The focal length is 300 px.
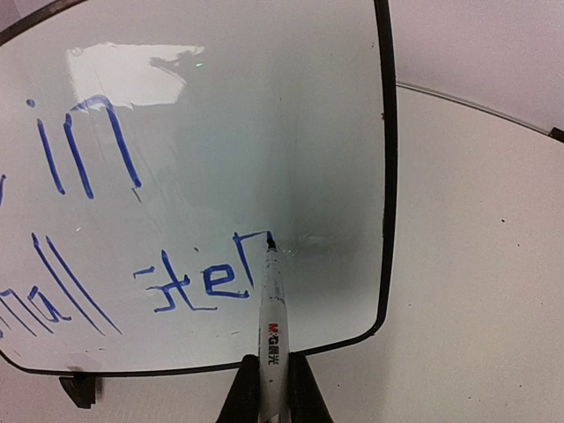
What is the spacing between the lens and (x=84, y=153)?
0.102 meters

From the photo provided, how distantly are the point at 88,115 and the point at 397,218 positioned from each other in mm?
252

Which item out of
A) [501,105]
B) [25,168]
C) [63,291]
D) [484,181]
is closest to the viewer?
[25,168]

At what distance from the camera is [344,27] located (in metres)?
0.091

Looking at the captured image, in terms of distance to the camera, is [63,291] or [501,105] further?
[501,105]

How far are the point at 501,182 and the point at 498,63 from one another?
0.705 ft

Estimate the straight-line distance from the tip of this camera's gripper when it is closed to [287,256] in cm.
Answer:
5.3

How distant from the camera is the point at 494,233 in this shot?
0.251 m

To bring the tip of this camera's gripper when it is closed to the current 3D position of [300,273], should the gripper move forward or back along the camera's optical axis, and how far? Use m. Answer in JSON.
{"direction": "forward", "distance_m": 0.048}

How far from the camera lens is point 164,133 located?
103 millimetres

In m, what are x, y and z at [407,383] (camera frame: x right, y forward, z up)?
(0.098, 0.188, -0.126)

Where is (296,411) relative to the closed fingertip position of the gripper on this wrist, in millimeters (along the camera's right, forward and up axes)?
(3, -29, 2)

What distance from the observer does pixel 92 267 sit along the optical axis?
129mm

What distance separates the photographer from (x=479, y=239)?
0.815 ft

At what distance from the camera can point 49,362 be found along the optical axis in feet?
0.548

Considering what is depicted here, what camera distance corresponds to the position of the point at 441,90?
1.317ft

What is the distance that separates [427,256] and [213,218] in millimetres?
202

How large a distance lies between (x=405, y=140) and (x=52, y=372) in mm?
413

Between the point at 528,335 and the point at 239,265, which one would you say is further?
the point at 528,335

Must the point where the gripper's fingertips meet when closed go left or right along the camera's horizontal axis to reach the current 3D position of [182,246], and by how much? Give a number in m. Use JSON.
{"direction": "left", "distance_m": 0.043}

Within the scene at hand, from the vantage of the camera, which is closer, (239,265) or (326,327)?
(239,265)

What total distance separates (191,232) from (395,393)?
7.26 inches

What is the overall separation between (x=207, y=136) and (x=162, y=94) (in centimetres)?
2.3

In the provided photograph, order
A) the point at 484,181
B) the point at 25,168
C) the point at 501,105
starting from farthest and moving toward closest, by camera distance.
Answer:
the point at 501,105, the point at 484,181, the point at 25,168

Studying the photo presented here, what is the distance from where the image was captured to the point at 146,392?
190mm

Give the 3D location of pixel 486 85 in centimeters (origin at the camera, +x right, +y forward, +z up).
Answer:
(33.8, 37.5, 20.6)

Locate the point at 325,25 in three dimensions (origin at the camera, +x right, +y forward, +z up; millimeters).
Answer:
(17, 90, 65)
